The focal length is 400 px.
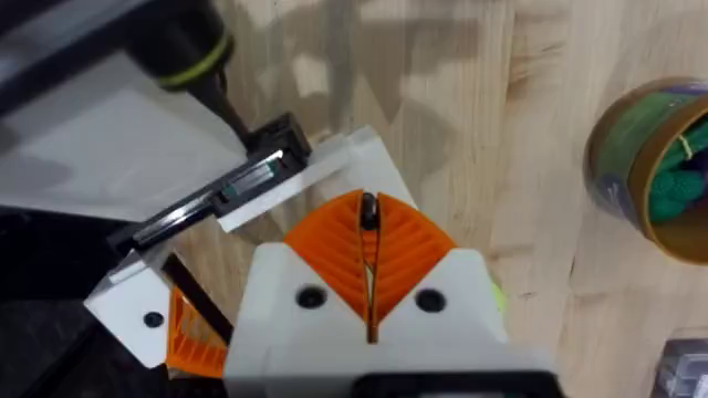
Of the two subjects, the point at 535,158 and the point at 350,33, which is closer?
the point at 350,33

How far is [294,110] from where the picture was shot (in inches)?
14.38

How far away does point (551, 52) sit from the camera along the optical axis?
1.133 ft

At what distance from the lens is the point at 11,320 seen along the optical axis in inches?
62.50

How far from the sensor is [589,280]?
430mm

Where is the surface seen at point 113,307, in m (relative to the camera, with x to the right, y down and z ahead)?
(-0.125, 0.058, 0.205)

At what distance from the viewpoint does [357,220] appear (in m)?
0.173

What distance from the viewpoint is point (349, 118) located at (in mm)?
368

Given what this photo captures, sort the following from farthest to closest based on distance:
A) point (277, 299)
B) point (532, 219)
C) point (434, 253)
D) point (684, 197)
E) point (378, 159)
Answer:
1. point (532, 219)
2. point (684, 197)
3. point (378, 159)
4. point (434, 253)
5. point (277, 299)

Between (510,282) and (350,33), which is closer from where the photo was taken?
(350,33)

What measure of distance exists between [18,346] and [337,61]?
201.5 cm

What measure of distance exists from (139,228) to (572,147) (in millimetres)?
360

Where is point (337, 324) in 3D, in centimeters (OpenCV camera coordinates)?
(-0.7, 4.2, 12.8)

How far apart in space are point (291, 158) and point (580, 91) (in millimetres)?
295

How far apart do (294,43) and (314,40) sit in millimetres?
17

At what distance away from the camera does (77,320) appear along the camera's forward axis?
157.8 centimetres

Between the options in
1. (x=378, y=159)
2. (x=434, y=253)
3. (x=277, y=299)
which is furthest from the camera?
(x=378, y=159)

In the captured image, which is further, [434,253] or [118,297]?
[118,297]

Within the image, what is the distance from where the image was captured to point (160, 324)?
8.44 inches

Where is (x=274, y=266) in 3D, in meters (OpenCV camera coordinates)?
(-0.031, 0.027, 0.147)

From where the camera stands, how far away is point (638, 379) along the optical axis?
481mm

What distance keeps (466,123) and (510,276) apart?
176 mm

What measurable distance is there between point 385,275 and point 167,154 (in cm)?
9.1
